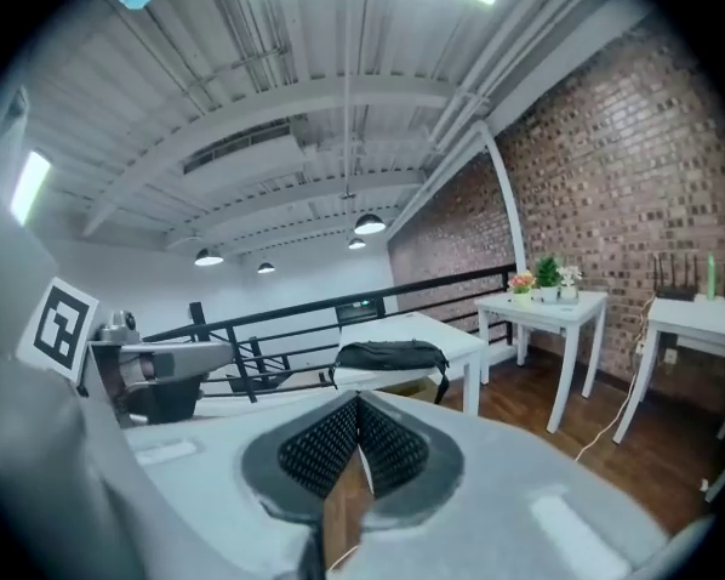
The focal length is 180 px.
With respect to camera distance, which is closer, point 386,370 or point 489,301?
point 386,370

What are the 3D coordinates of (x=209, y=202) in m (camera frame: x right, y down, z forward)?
(-2.685, -1.585, 2.502)

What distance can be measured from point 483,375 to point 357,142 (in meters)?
2.838

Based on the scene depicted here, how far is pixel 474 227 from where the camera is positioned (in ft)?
7.476

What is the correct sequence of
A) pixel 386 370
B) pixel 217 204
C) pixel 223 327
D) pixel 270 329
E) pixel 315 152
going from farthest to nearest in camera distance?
pixel 270 329, pixel 217 204, pixel 315 152, pixel 223 327, pixel 386 370

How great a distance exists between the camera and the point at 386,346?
68.0 centimetres

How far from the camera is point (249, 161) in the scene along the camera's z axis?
164.3 cm

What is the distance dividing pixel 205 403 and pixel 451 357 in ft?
8.478

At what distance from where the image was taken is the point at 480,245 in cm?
223.6

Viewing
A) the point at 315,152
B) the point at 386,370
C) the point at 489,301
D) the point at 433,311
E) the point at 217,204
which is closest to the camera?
the point at 386,370

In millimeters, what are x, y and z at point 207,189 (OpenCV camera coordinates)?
(-1977, -1317, 1782)

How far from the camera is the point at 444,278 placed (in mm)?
1616

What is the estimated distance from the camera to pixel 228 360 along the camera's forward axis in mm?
158

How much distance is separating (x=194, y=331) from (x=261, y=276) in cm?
498.1

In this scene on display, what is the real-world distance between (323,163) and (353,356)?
3003 millimetres

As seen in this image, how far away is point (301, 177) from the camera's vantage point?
279.3cm

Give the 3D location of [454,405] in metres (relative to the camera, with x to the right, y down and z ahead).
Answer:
(0.769, 0.957, 1.274)

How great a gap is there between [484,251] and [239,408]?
3.475 metres

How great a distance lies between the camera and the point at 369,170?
3.020 meters

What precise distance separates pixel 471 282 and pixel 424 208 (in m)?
1.905

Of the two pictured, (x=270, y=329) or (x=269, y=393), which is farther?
(x=270, y=329)

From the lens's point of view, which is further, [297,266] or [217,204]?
[297,266]

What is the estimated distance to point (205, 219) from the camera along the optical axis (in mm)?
2813
